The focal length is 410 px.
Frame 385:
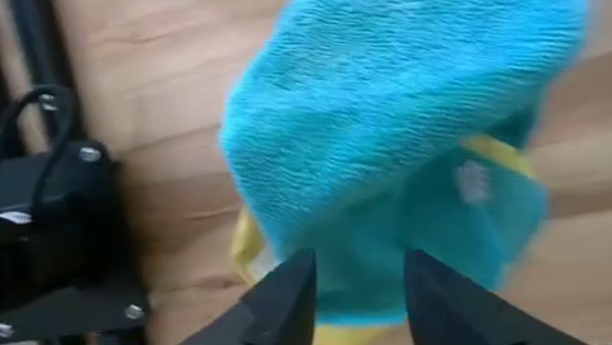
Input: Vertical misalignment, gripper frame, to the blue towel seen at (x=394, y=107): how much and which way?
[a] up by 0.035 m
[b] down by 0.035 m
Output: a
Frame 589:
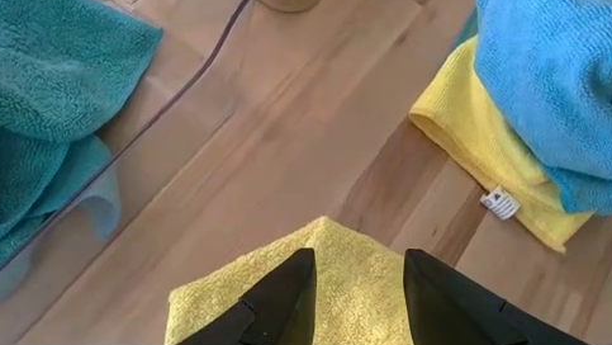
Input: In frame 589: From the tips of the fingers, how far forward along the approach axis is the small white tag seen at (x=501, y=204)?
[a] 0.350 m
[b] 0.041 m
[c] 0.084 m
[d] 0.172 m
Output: d
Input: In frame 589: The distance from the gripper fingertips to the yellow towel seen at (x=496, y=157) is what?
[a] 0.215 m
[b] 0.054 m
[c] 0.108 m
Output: a
